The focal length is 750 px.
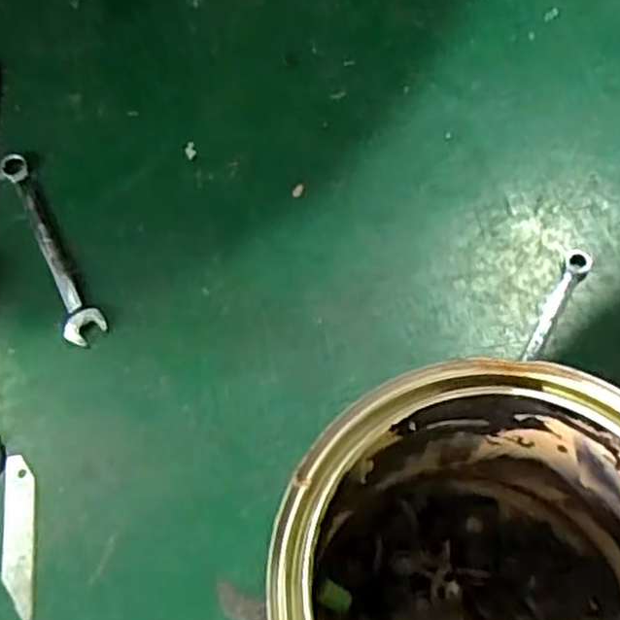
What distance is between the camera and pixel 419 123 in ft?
1.747

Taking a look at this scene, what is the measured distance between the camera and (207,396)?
44.6 cm

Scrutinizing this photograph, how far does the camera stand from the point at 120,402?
0.449 meters

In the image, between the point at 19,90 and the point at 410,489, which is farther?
the point at 19,90

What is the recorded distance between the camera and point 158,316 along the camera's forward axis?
478 mm

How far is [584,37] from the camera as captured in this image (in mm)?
557

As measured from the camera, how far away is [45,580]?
406mm

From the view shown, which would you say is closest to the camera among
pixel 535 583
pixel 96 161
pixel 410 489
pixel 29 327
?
pixel 535 583

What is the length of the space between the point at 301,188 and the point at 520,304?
0.544ft

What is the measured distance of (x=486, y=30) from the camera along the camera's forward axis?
56.9 centimetres

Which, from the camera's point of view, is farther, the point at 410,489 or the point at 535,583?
the point at 410,489

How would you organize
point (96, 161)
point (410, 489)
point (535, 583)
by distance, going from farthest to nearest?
point (96, 161) > point (410, 489) > point (535, 583)

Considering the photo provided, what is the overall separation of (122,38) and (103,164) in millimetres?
110

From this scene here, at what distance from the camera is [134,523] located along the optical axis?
41.2 cm

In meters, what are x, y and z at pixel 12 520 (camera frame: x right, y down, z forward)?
(-0.167, 0.118, 0.423)

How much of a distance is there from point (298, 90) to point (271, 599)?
39.1 centimetres

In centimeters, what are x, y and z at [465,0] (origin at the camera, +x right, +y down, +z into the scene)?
(12.1, -24.2, 58.6)

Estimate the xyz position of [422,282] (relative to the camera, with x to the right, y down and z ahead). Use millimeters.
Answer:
(71, -18, 477)

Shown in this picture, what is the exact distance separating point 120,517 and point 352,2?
16.74 inches

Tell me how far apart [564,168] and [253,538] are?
1.038ft

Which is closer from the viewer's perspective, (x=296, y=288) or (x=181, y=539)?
(x=181, y=539)

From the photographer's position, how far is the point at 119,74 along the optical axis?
0.562 metres

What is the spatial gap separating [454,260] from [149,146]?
0.231 metres
